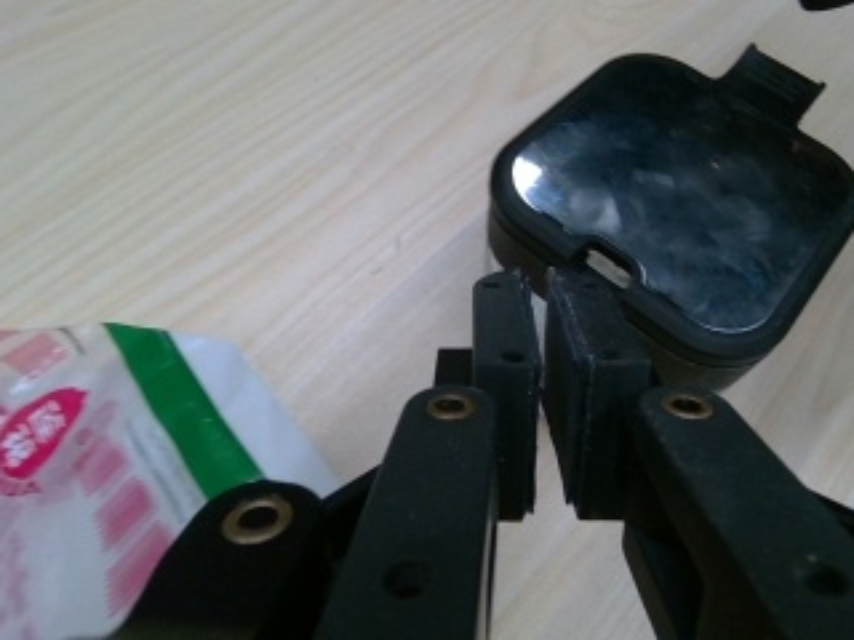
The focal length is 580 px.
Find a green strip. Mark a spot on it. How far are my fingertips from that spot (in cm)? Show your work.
Where the fingertips would meet: at (545, 358), depth ≈ 11.4 cm
Green strip: at (222, 468), depth ≈ 11.9 cm
Ahead = object depth - fingertip depth = 11.9 - 11.4 = 0.5 cm
Right of the fingertips ≈ -6.6 cm
Down from the fingertips ≈ 2.3 cm
Straight-line distance = sqrt(ahead^2 + right^2 + down^2) = sqrt(0.5^2 + (-6.6)^2 + 2.3^2) = 7.0 cm
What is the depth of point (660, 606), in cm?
6.8
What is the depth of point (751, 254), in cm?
12.6
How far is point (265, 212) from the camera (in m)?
0.23
